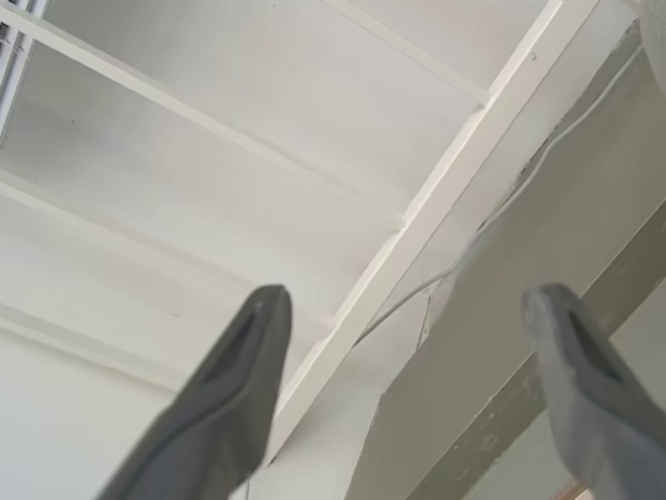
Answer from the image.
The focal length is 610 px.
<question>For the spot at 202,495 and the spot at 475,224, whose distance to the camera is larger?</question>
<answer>The spot at 475,224.</answer>
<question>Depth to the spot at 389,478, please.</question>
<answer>93.1 cm.</answer>
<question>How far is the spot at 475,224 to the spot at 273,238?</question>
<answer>35.6 cm.</answer>
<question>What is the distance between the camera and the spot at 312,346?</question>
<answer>102.7 cm.</answer>
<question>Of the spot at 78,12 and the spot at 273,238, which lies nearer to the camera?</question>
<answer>The spot at 78,12.</answer>
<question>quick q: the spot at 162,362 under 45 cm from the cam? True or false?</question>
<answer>False.</answer>
